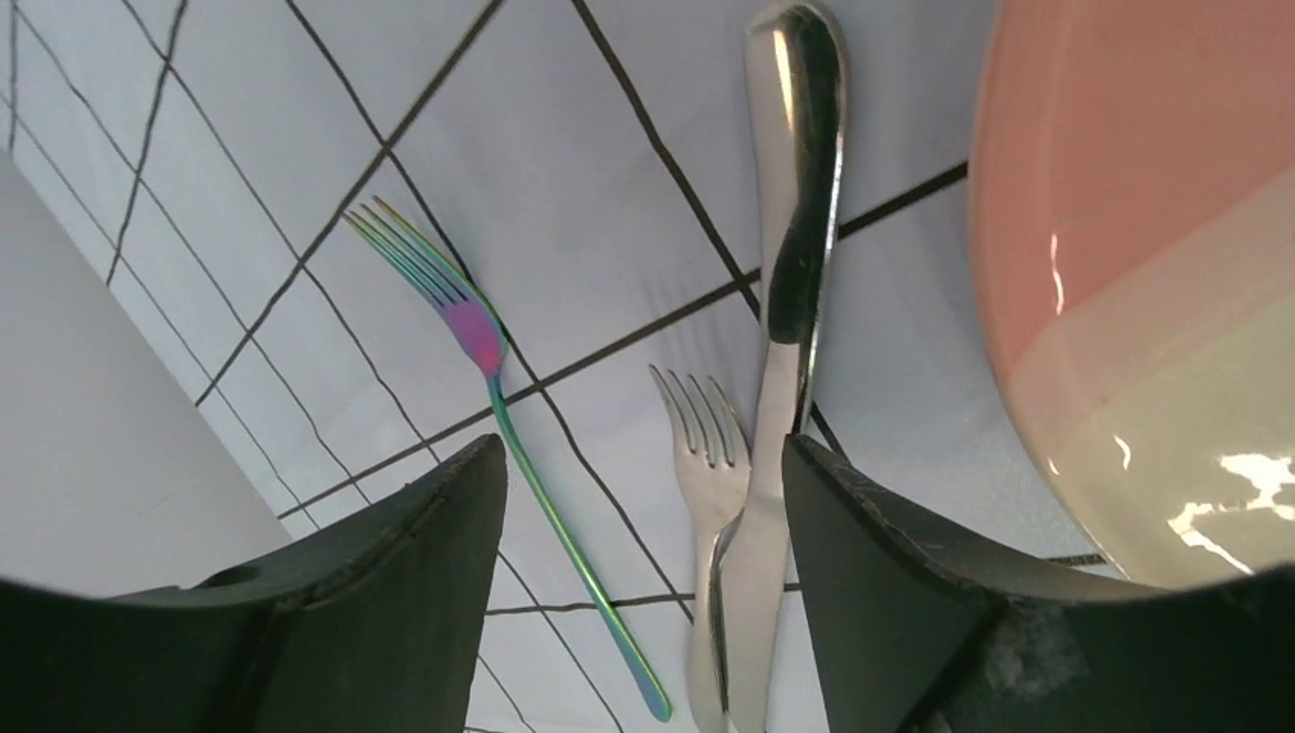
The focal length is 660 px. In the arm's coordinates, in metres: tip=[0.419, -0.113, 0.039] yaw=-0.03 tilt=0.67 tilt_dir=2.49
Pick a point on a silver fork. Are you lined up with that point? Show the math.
Silver fork: at (712, 458)
Where the gripper would land if it went straight down: (699, 395)
Error right in the picture ≈ 0.005 m
Error up in the picture ≈ -0.019 m
Picture right, in the arm's axes = (cos(yaw), sin(yaw)) = (cos(-0.03), sin(-0.03)) = (1.000, -0.030)
Picture up, in the arm's axes = (-sin(yaw), cos(yaw)) = (0.030, 1.000)
Move = error right × picture right + error up × picture up = 0.005 × (1.000, -0.030) + (-0.019) × (0.030, 1.000) = (0.004, -0.019) m
Goal = tip + move = (0.419, -0.113) + (0.004, -0.019) = (0.423, -0.132) m
Length of the move = √(0.004² + (-0.019)²) = 0.019 m
Lined up (within 0.02 m)? 0.019 < 0.02, so yes
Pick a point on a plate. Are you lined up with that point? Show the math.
Plate: at (1135, 151)
Where the gripper would land if it went straight down: (699, 395)
Error right in the picture ≈ 0.074 m
Error up in the picture ≈ 0.070 m
Picture right, in the arm's axes = (cos(yaw), sin(yaw)) = (cos(-0.03), sin(-0.03)) = (1.000, -0.030)
Picture up, in the arm's axes = (-sin(yaw), cos(yaw)) = (0.030, 1.000)
Move = error right × picture right + error up × picture up = 0.074 × (1.000, -0.030) + 0.070 × (0.030, 1.000) = (0.076, 0.068) m
Goal = tip + move = (0.419, -0.113) + (0.076, 0.068) = (0.495, -0.045) m
Length of the move = √(0.076² + 0.068²) = 0.102 m
Lined up (within 0.02 m)? 0.102 ≥ 0.02, so no
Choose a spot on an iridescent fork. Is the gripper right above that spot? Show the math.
Iridescent fork: at (388, 232)
Where the gripper would land if it went straight down: (699, 395)
Error right in the picture ≈ -0.103 m
Error up in the picture ≈ 0.028 m
Picture right, in the arm's axes = (cos(yaw), sin(yaw)) = (cos(-0.03), sin(-0.03)) = (1.000, -0.030)
Picture up, in the arm's axes = (-sin(yaw), cos(yaw)) = (0.030, 1.000)
Move = error right × picture right + error up × picture up = -0.103 × (1.000, -0.030) + 0.028 × (0.030, 1.000) = (-0.102, 0.031) m
Goal = tip + move = (0.419, -0.113) + (-0.102, 0.031) = (0.317, -0.082) m
Length of the move = √((-0.102)² + 0.031²) = 0.107 m
Lined up (within 0.02 m)? 0.107 ≥ 0.02, so no
